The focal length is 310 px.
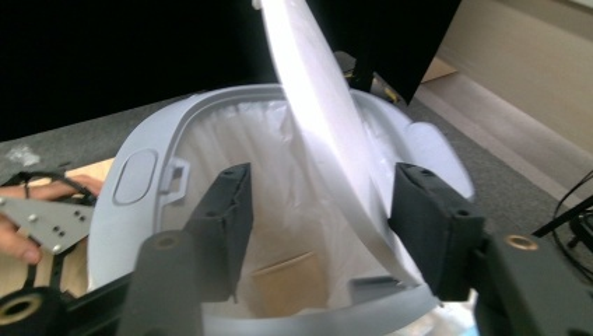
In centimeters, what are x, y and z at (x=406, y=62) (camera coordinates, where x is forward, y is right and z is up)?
(125.8, 45.8, 43.7)

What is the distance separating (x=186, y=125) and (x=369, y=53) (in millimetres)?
1093

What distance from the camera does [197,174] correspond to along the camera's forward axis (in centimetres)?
24.1

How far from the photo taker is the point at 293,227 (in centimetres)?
30.2

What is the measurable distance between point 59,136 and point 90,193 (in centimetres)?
143.2

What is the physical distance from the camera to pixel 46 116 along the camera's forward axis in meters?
1.222

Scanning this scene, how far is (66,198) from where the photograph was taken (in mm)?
336

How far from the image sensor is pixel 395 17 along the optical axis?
1085mm

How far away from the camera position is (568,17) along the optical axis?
116.3 centimetres

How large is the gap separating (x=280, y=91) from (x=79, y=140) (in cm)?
155.4

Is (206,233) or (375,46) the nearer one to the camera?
(206,233)

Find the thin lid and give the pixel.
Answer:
[315,119]

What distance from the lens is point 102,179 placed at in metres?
0.488

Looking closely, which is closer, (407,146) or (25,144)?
(407,146)

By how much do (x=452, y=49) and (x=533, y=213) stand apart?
90.5 cm

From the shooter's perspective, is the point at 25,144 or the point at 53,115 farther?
the point at 25,144

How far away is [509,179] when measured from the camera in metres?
1.437

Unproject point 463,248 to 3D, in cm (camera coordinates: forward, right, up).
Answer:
(7.1, 3.9, -1.9)
